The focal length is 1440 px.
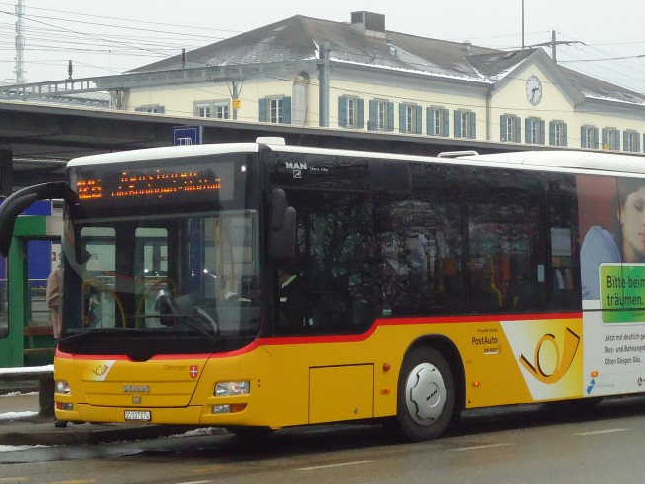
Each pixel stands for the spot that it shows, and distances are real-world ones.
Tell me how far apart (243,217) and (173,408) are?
6.09ft

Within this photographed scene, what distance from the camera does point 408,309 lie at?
1458cm

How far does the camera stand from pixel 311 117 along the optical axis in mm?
72635

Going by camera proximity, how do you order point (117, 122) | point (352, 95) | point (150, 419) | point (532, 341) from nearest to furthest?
point (150, 419) < point (532, 341) < point (117, 122) < point (352, 95)

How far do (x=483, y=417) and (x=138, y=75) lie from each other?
6124cm

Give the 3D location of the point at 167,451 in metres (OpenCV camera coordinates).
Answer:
(-1.57, 2.13, 14.88)

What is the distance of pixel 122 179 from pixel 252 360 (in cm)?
227

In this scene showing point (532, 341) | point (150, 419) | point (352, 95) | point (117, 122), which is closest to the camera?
point (150, 419)

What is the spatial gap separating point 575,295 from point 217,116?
5752 centimetres

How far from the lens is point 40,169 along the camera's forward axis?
1951 inches

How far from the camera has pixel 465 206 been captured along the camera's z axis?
1535 centimetres

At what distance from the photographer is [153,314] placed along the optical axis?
13.6 meters

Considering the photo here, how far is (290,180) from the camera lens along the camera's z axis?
13.7m

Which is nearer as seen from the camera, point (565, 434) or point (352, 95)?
point (565, 434)

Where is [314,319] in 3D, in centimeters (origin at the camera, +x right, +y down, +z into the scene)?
(-7, 73, 1372)

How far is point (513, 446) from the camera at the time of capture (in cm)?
1414

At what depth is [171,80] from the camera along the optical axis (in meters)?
76.1

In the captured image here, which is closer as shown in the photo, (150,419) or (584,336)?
(150,419)

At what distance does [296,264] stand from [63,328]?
7.99 ft

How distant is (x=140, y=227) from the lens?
13.7m

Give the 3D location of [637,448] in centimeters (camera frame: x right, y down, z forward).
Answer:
(299, 196, 1357)

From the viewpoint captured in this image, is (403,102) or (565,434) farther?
(403,102)

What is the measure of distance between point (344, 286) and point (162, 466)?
2.41 meters
